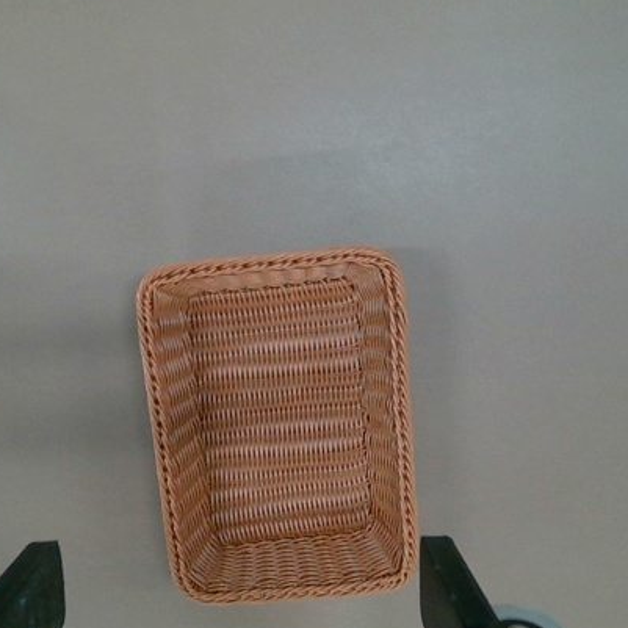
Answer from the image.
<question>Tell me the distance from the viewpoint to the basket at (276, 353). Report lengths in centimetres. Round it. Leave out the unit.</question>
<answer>62</answer>
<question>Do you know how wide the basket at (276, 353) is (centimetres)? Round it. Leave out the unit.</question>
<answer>24</answer>
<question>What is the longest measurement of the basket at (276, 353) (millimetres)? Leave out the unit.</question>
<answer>338</answer>
